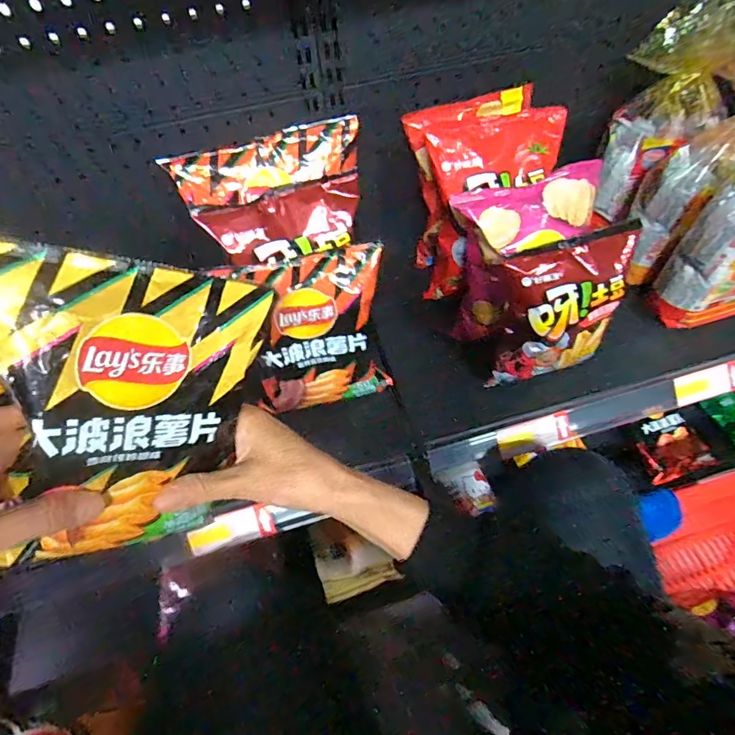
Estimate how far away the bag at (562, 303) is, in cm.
48.5
